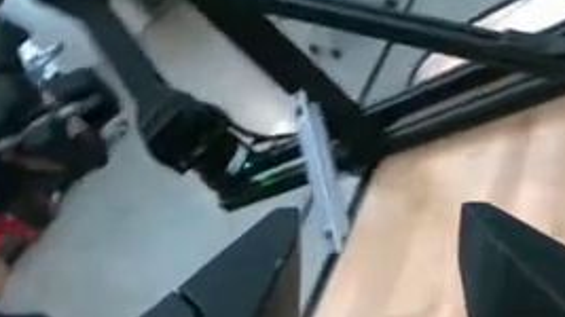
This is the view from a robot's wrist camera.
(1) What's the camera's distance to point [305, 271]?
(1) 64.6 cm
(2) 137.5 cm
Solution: (1) 64.6 cm
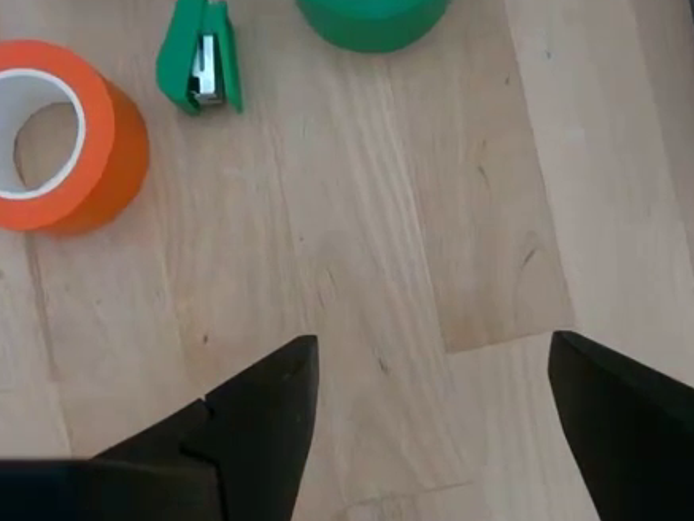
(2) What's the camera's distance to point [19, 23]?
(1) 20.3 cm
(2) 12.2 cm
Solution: (1) 20.3 cm
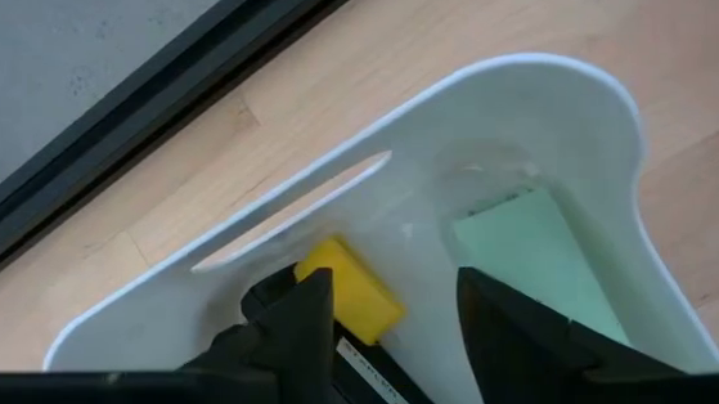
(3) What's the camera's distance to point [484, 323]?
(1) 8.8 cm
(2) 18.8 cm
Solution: (1) 8.8 cm
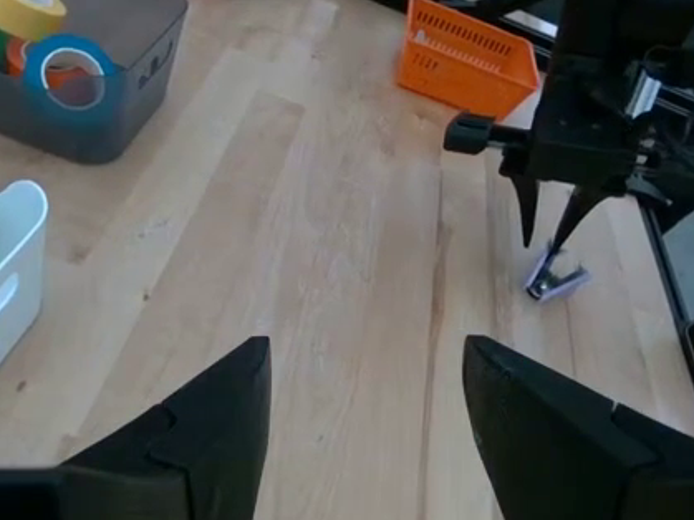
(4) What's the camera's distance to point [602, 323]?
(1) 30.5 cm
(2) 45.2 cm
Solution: (2) 45.2 cm
